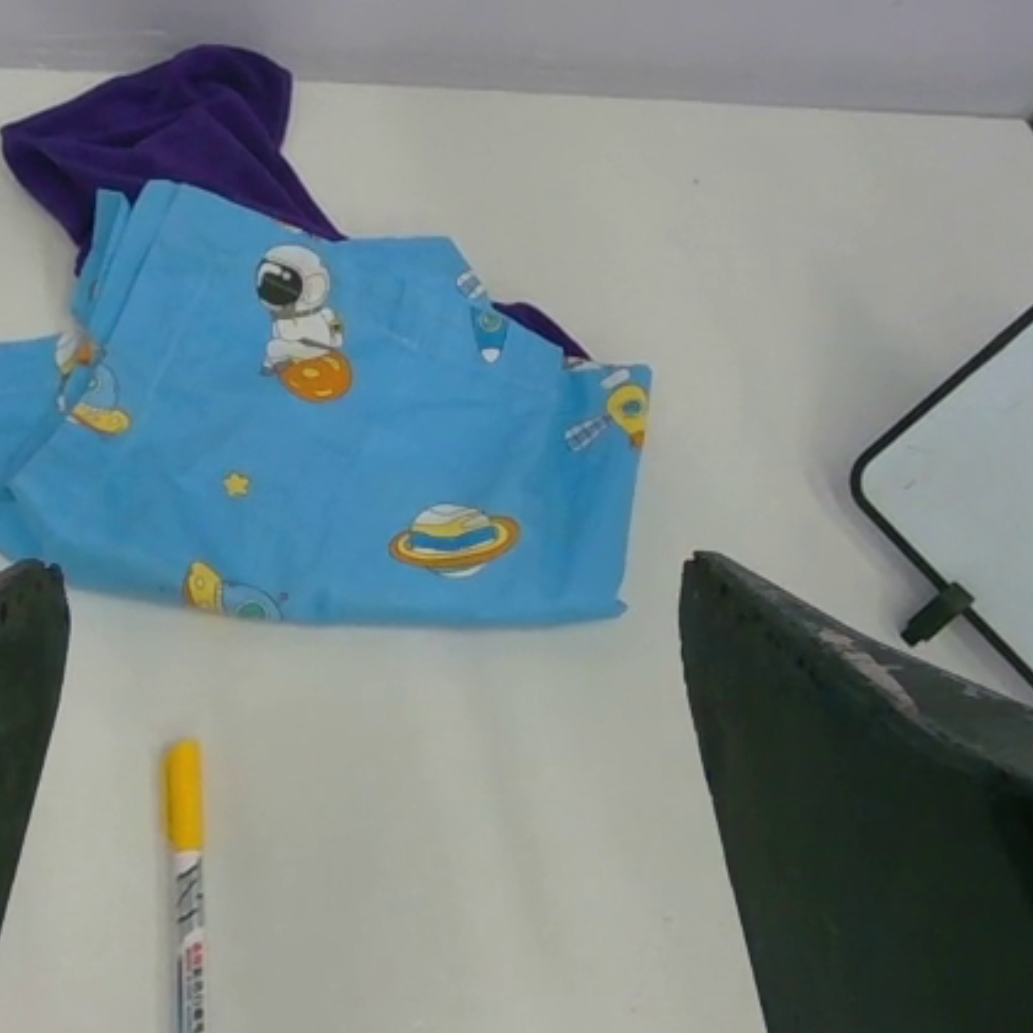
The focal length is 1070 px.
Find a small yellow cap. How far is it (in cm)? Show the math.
Pixel: (180, 763)
Opposite edges: (181, 741), (185, 849)
Apparent size = √((185 − 181)² + (849 − 741)²) = 108 px
Physical size ≈ 4.0 cm
Depth = focal length × physical size / apparent size = 1070 × 4.0 / 108 = 39.6 cm
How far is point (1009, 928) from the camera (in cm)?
7.1
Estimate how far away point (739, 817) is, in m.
0.12
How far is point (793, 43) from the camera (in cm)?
73.7
